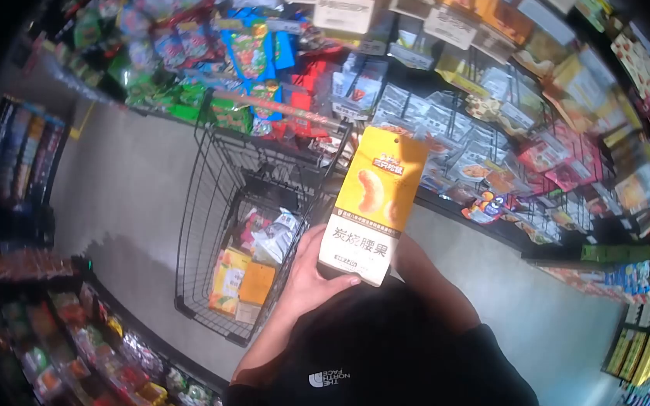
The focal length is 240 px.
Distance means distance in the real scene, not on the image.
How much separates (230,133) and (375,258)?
130.3 centimetres

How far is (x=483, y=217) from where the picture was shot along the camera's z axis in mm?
1099

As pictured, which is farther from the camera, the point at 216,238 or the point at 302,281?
the point at 216,238

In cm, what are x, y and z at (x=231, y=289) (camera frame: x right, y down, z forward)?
(-35.4, 31.6, 80.3)

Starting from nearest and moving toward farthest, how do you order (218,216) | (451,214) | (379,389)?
(379,389), (218,216), (451,214)

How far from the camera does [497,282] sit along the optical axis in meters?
1.246

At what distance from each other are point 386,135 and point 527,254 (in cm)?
164.6

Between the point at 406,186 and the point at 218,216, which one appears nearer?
the point at 406,186

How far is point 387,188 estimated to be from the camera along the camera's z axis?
0.360m

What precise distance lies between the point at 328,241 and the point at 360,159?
0.140 m

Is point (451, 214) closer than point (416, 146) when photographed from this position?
No

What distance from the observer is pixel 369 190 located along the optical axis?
0.363 metres

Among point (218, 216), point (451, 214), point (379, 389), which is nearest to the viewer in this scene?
point (379, 389)

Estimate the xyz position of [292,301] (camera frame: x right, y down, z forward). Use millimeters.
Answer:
(-50, 148, 339)

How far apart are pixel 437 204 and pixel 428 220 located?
0.499ft

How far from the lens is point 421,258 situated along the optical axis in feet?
1.275

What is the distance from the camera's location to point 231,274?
816 millimetres

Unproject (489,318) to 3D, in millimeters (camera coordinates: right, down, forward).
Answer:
(1195, 818, 1273)

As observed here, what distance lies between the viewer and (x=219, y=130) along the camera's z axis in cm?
129.7

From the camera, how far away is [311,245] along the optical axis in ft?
1.227

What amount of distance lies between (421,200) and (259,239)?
3.196 ft

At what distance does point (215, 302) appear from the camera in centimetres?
78.5

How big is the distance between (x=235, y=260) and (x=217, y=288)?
0.446ft
